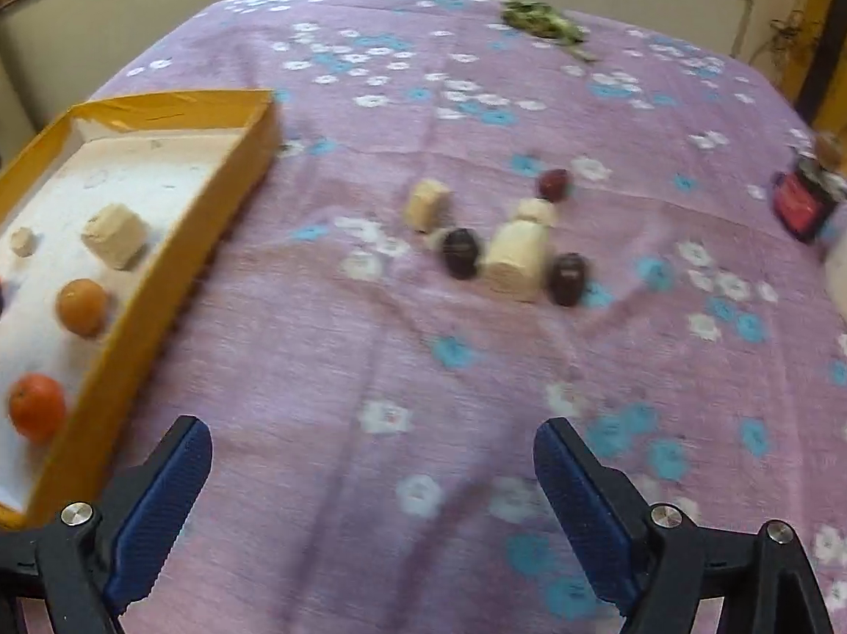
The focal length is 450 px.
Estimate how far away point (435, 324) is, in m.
0.215
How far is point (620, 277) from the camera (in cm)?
22.8
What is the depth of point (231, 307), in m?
0.231
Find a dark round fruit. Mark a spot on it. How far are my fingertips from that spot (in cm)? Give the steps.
Where the fingertips would meet: at (372, 421), depth ≈ 12.9 cm
Dark round fruit: at (460, 246), depth ≈ 22.3 cm
Forward = object depth − fingertip depth = 22.3 − 12.9 = 9.4 cm
Right of the fingertips ≈ 4.5 cm
Down from the fingertips ≈ -6.2 cm
Distance = √(forward² + right² + down²) = √(9.4² + 4.5² + (-6.2)²) = 12.1 cm
